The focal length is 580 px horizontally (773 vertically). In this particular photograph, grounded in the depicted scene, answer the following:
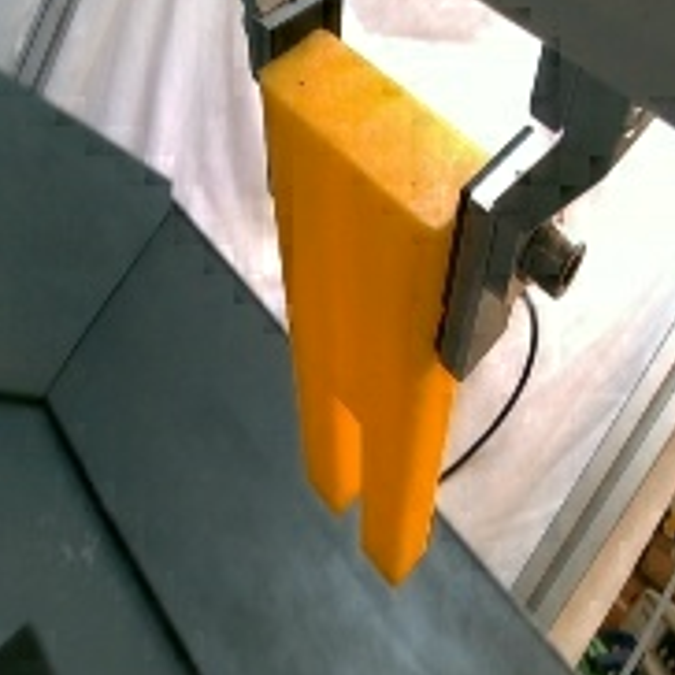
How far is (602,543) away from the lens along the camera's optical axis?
45.8cm

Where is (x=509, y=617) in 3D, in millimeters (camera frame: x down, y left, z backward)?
(158, -130, -428)

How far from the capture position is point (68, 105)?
0.925 metres

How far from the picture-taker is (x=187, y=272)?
59.1 cm

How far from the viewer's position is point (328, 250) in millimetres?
140

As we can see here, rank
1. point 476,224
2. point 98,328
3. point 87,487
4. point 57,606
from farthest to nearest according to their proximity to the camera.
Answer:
point 98,328 > point 87,487 > point 57,606 > point 476,224

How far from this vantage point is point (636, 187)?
52.6 cm

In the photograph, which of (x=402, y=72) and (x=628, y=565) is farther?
(x=402, y=72)

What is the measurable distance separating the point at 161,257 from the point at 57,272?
108 mm

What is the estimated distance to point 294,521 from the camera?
456 millimetres

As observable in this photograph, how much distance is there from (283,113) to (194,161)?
69.5 cm

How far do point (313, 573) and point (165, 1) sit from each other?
695mm

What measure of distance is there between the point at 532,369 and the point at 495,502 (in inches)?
3.95

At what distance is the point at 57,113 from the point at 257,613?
0.382 metres

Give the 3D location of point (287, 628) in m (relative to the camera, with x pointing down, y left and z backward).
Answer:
(0.156, 0.036, -0.409)

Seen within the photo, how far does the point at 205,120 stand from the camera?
30.91 inches

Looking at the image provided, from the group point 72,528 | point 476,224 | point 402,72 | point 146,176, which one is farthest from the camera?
point 402,72

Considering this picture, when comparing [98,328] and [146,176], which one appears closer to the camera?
[98,328]

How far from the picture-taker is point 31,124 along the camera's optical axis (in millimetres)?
510

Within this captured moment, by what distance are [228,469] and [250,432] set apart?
1.30 inches

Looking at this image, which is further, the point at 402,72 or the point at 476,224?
the point at 402,72

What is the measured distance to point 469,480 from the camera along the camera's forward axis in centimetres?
55.6

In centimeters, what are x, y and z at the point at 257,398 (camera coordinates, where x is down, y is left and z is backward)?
(4.1, 7.0, -51.5)
